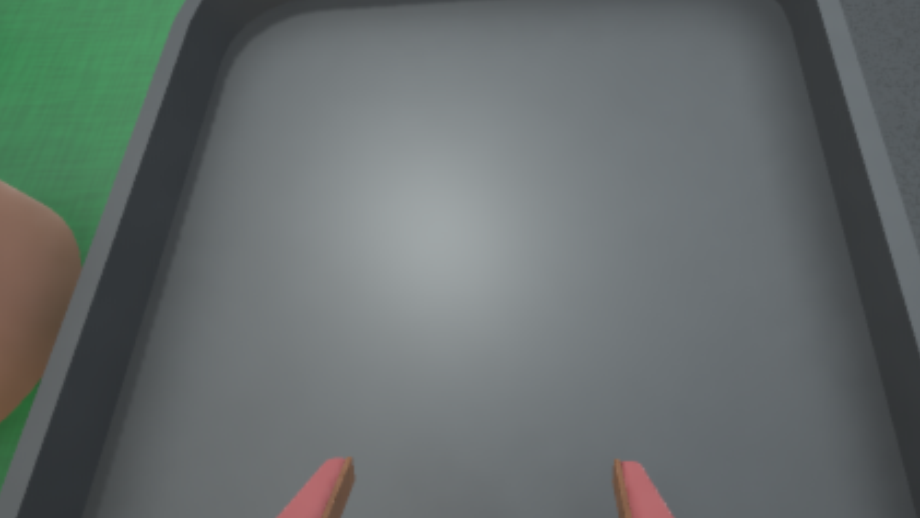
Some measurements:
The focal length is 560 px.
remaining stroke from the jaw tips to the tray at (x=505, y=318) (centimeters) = 7
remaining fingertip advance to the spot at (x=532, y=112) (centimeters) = 13
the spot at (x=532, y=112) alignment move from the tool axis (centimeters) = right: 1; up: 6
